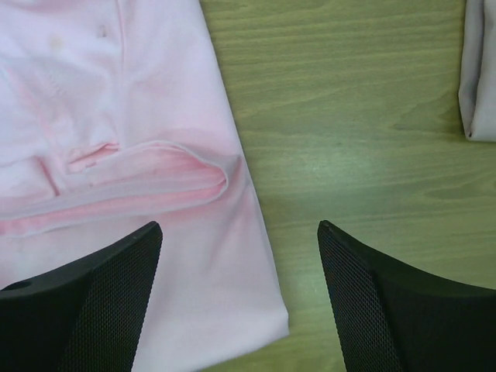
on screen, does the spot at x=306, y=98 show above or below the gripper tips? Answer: above
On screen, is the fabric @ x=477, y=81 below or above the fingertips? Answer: above
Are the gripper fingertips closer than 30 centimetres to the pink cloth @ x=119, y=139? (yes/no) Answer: yes
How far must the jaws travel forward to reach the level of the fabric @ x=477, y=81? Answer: 5.3 inches
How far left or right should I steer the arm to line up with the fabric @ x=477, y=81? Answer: 7.4 inches right
